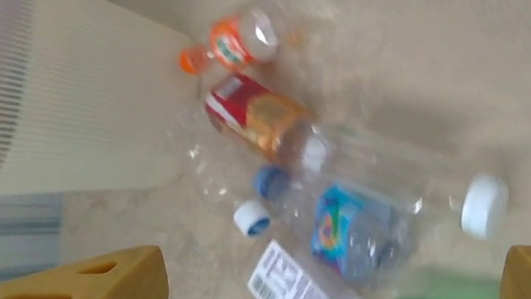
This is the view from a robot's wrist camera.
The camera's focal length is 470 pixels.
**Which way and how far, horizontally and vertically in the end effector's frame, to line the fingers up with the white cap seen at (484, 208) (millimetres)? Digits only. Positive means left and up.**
[-95, -123]

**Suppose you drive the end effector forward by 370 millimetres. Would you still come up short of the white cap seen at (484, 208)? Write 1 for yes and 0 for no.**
0

